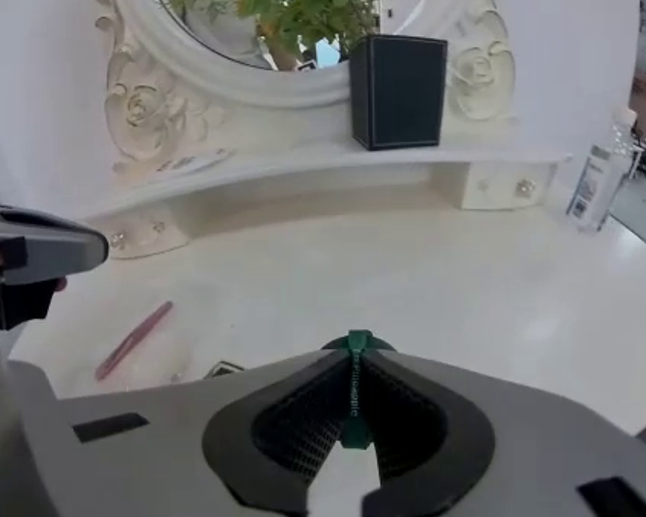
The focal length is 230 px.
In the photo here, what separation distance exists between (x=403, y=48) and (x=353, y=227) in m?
0.207

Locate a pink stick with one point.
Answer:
[133, 340]

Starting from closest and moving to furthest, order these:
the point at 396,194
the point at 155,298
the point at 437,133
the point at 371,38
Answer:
the point at 371,38 < the point at 437,133 < the point at 155,298 < the point at 396,194

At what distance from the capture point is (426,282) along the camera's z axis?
199 millimetres

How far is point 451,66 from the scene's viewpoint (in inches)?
9.07

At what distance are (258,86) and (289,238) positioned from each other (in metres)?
0.208

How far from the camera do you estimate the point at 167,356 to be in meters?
0.183

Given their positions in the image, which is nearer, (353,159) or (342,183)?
(353,159)

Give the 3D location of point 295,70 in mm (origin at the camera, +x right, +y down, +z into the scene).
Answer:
(-45, -243, 250)

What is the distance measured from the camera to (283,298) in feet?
0.709

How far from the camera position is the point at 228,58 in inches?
9.46

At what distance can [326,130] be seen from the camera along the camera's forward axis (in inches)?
12.14

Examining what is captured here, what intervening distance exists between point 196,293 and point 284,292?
9.9 centimetres

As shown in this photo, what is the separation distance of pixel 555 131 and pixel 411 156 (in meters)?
0.403

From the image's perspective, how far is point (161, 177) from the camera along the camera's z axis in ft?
0.861

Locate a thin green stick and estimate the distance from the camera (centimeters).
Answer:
[356,404], 9.9 centimeters

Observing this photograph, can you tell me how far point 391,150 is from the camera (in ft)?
0.748

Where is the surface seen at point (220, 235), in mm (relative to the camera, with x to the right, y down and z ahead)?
(-143, -30, 316)

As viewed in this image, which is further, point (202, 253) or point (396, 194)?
point (396, 194)
